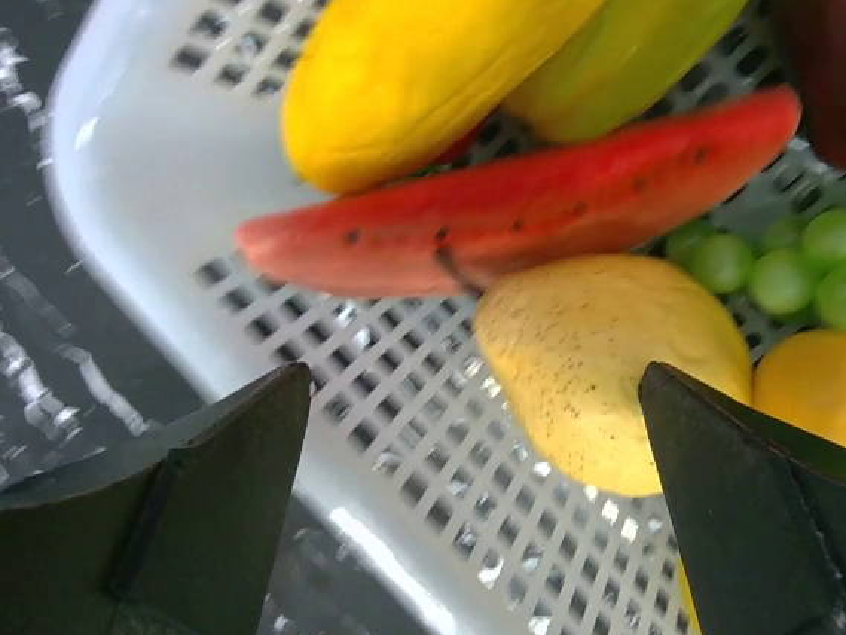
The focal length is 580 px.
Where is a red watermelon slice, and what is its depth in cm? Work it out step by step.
Pixel: (521, 205)
Edge pixels: (273, 278), (783, 148)
Span in pixels = sqrt((783 - 273)^2 + (278 - 148)^2) = 526 px
Real span: about 14.5 cm
Distance = focal length * real span / span in pixels = 580 * 14.5 / 526 = 16.0 cm
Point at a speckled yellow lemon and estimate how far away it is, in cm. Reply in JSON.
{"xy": [610, 363], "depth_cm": 15.3}
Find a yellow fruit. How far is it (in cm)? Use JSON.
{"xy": [445, 43], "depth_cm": 13.1}
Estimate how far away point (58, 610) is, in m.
0.063
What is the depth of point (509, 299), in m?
0.169
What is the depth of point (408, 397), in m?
0.190
